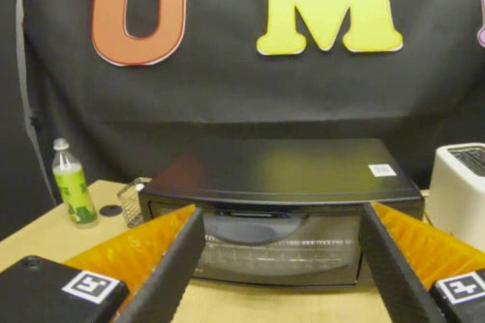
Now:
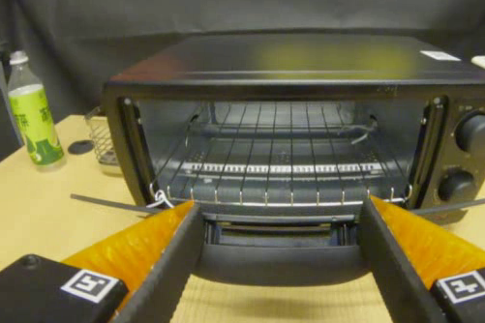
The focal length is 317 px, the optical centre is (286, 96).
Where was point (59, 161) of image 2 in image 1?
[94, 221]
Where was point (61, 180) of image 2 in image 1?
[96, 239]
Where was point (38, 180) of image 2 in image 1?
[76, 234]
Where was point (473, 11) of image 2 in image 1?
[453, 93]
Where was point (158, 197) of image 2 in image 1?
hidden
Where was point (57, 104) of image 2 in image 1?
[87, 170]
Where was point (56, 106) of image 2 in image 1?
[86, 171]
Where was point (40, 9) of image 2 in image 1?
[70, 87]
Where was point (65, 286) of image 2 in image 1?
on the gripper
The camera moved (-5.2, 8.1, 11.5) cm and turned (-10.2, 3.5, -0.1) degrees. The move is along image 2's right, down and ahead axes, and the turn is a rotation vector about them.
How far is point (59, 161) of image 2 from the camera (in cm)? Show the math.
Same point in image 1: (94, 221)
Lens distortion: too large to triangulate
Depth ≈ 39.1 cm
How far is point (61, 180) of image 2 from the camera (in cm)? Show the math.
Same point in image 1: (96, 239)
Lens distortion: too large to triangulate
Depth ≈ 36.4 cm
